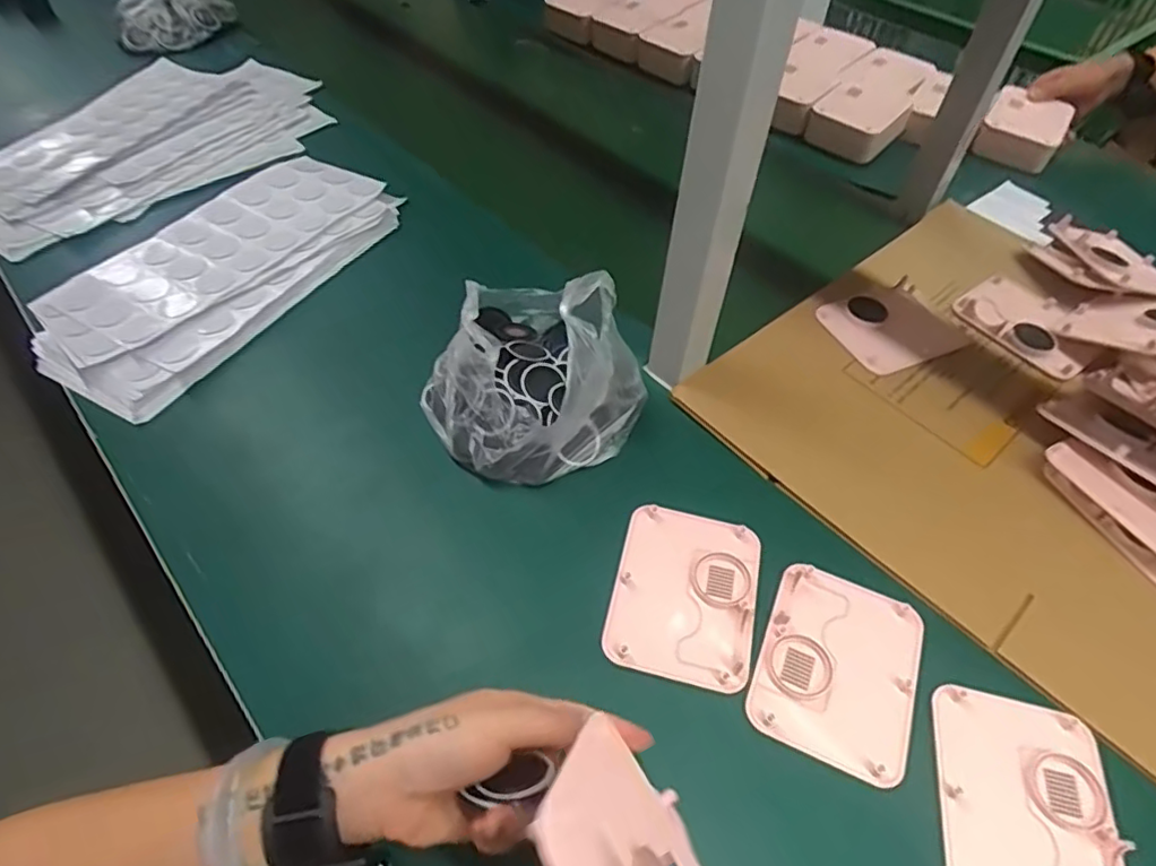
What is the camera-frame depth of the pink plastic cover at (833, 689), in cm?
43.4
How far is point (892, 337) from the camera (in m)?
0.634
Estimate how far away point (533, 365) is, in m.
0.478
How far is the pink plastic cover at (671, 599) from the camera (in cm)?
46.3
